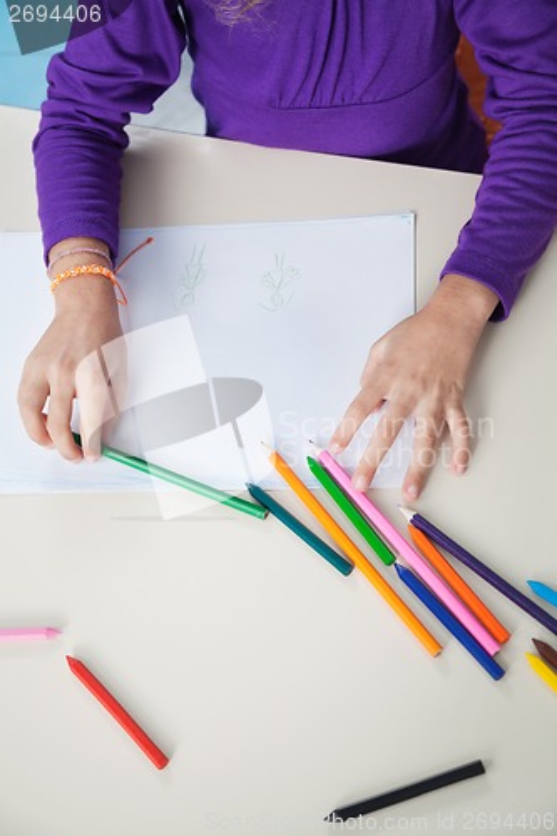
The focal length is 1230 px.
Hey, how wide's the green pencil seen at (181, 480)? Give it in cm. 0.9 cm
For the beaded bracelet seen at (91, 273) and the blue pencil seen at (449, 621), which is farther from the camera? the beaded bracelet
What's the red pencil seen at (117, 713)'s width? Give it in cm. 0.8 cm
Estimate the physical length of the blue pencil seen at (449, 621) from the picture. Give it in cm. 9.5 cm
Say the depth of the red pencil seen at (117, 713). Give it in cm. 74.3 cm
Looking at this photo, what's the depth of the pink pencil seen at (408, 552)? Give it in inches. 30.5 in
